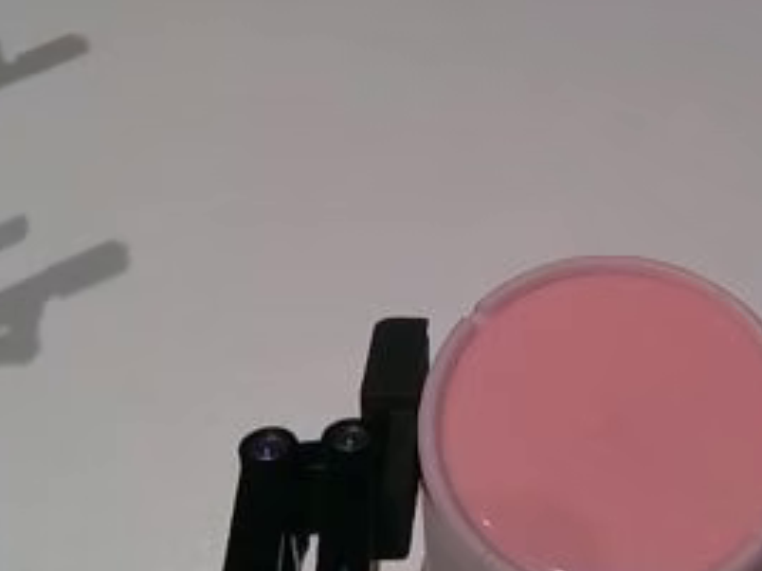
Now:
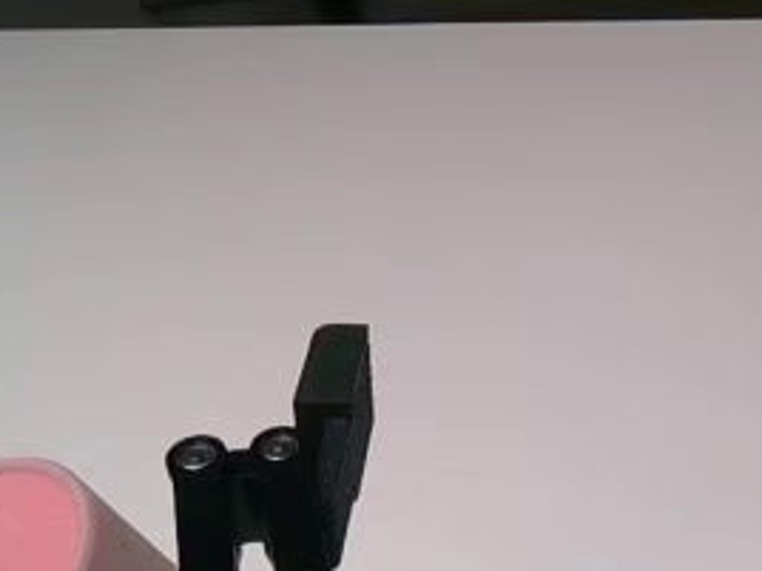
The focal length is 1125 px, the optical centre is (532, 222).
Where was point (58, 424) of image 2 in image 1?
[455, 134]
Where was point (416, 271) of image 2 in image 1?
out of view
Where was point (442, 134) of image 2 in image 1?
out of view
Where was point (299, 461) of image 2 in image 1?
on the gripper
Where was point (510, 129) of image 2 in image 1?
out of view
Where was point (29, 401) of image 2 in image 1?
[414, 97]
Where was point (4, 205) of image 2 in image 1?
out of view
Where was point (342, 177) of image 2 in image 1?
out of view
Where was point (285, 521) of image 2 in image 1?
on the gripper
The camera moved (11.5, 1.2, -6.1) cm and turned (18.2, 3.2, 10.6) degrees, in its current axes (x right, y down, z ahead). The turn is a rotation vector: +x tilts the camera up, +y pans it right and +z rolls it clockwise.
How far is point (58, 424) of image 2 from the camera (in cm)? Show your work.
Same point in image 1: (455, 134)
Lens distortion: small
With the camera's turn undone = (455, 134) rotated by (-18.2, -3.2, -10.6) degrees = (407, 518)
Disparity in x = 407 - 58 = 349 px
Pixels from centre = 407 - 532 = -125 px
Depth = (focal length × move right - pixels from centre × move ahead) / disparity = (1125 × 11.5 - (-125) × (-6.1)) / 349 = (12937.5 - 762.5) / 349 = 12175 / 349 = 34.9 cm
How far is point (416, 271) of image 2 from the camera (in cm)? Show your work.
Same point in image 1: out of view, so can't triangulate
Estimated depth ≈ 35.8 cm
